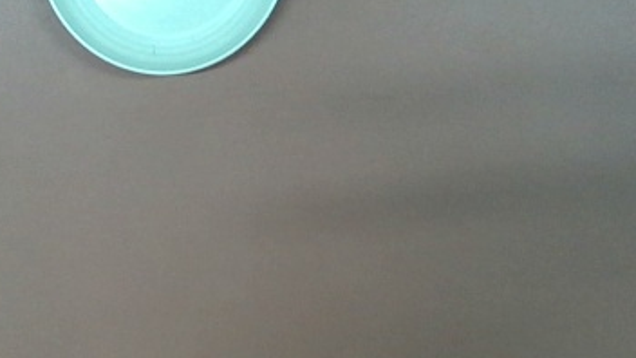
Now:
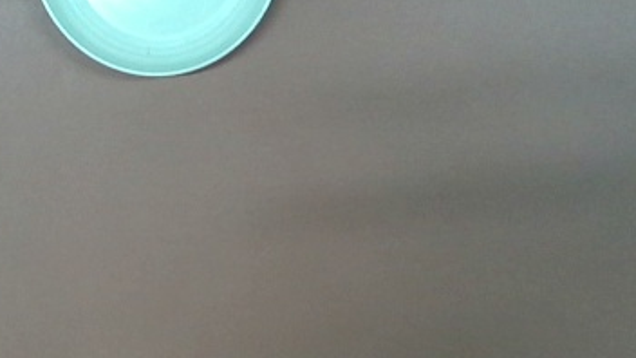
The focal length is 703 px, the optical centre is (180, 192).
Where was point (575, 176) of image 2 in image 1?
[580, 178]
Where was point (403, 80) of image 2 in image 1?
[409, 80]
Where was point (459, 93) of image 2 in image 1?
[465, 94]
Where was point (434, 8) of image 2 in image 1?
[440, 8]
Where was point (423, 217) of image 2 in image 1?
[427, 218]
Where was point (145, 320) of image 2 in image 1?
[148, 319]
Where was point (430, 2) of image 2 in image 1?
[437, 3]
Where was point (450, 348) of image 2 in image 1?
[453, 349]
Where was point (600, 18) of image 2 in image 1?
[607, 20]
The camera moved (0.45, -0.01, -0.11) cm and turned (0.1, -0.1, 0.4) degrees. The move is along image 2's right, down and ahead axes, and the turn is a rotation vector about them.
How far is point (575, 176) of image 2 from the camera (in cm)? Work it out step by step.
Same point in image 1: (580, 178)
Lens distortion: small
Corrected for the turn = (580, 178) rotated by (-0.1, 0.1, -0.4) degrees = (582, 176)
Shift in x = 582 − 575 = 7 px, too small to triangulate
Depth by eye ≈ 61.0 cm
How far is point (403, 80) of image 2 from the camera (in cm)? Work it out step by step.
Same point in image 1: (409, 80)
Lens distortion: small
Corrected for the turn = (409, 80) rotated by (-0.1, 0.1, -0.4) degrees = (410, 80)
Shift in x = 410 − 403 = 7 px, too small to triangulate
Depth by eye ≈ 59.2 cm
